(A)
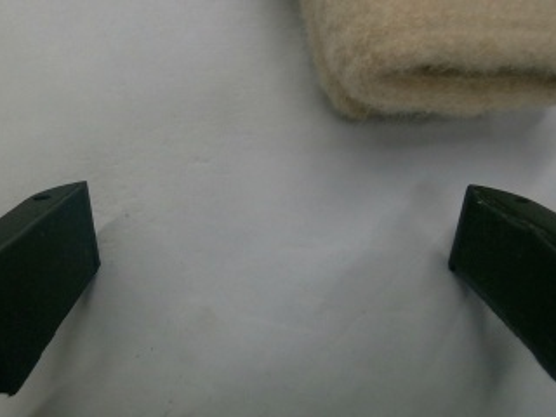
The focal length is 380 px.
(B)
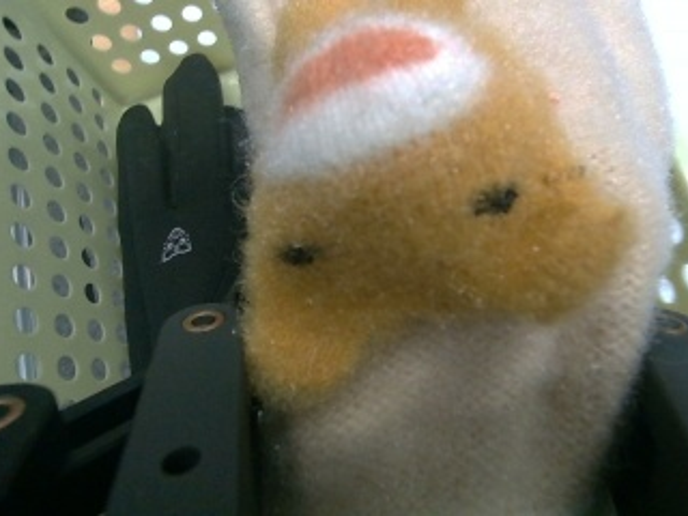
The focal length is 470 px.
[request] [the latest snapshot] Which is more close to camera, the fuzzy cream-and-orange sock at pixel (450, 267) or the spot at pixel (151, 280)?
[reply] fuzzy cream-and-orange sock at pixel (450, 267)
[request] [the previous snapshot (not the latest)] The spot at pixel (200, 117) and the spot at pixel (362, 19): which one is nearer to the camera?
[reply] spot at pixel (362, 19)
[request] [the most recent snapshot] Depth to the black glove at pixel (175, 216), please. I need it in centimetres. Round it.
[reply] 20
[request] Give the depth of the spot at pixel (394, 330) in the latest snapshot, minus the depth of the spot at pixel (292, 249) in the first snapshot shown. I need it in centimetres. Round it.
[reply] -4
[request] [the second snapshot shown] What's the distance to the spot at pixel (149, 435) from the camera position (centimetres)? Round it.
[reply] 6
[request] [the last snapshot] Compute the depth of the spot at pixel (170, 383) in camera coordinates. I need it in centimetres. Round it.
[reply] 7
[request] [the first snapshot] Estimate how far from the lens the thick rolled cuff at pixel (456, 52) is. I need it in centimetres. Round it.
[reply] 9
